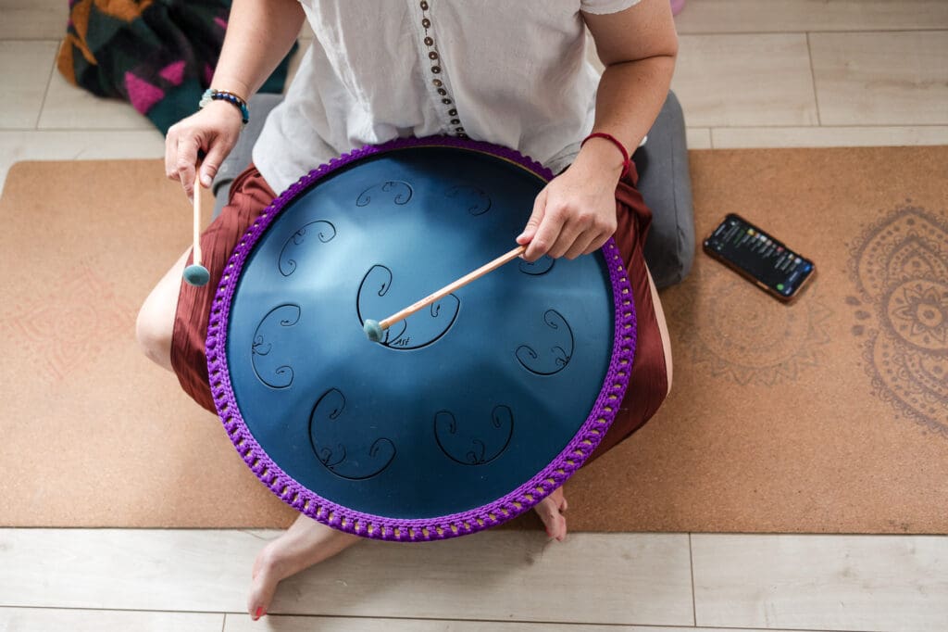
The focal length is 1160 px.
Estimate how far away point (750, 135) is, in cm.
190.4
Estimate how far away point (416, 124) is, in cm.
143.4
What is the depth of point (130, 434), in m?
1.760
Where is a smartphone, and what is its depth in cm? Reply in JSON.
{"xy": [759, 258], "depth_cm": 179.3}
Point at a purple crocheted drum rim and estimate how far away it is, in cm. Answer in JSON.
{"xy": [423, 524], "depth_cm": 128.6}
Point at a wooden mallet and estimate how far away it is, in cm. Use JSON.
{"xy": [443, 291], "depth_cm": 120.8}
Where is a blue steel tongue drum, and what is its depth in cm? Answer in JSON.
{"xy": [428, 369], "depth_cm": 128.0}
